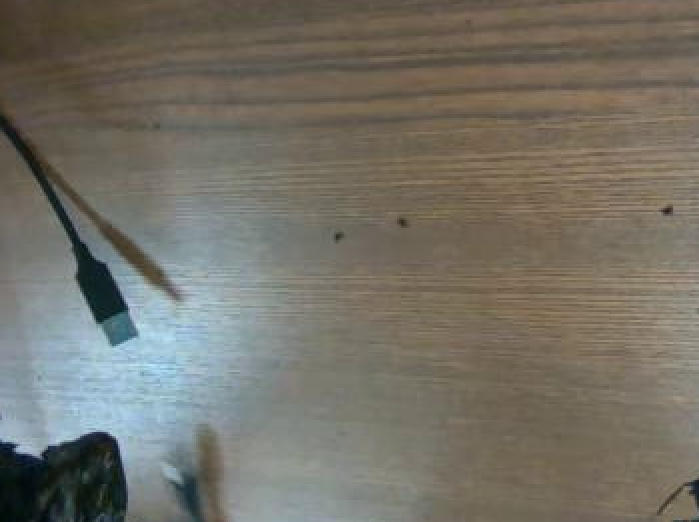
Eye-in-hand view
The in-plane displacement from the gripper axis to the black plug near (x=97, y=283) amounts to 160 millimeters left and 80 millimeters down.
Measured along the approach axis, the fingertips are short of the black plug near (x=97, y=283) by 201 millimeters.
